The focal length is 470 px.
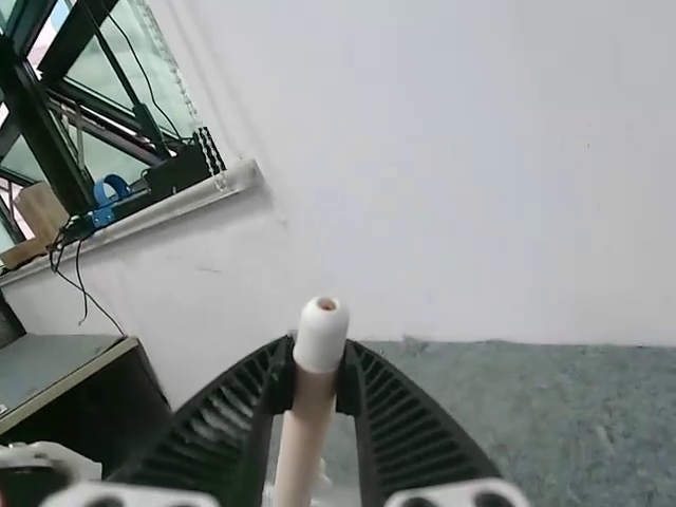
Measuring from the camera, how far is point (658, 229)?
345 mm

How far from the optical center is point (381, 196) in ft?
1.616

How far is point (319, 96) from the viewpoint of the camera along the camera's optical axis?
48.3cm

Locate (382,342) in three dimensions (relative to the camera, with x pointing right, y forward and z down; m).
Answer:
(0.043, 0.585, 0.109)

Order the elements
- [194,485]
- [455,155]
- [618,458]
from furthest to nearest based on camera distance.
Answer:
[455,155], [618,458], [194,485]

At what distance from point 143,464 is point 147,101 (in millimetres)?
1001

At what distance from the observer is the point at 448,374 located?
460mm

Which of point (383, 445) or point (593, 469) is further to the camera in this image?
point (593, 469)

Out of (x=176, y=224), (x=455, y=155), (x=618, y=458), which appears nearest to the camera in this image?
(x=618, y=458)

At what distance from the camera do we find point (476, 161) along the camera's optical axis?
1.338ft

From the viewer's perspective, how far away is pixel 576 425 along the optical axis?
0.334m

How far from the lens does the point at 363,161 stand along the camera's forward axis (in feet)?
1.596

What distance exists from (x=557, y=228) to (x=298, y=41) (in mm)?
300

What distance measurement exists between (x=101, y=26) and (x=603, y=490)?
1.061 metres

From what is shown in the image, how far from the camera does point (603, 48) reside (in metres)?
0.312

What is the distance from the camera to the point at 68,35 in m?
0.998

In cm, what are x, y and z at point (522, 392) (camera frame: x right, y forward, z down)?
(14.2, 39.0, 11.3)

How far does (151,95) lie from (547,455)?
2.992ft

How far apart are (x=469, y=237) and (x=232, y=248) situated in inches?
14.94

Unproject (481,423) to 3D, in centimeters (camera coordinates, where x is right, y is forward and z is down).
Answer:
(10.5, 37.7, 13.3)

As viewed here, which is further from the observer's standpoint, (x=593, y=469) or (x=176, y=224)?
(x=176, y=224)

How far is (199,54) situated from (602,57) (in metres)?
0.434

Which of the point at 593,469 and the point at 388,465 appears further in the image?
the point at 593,469
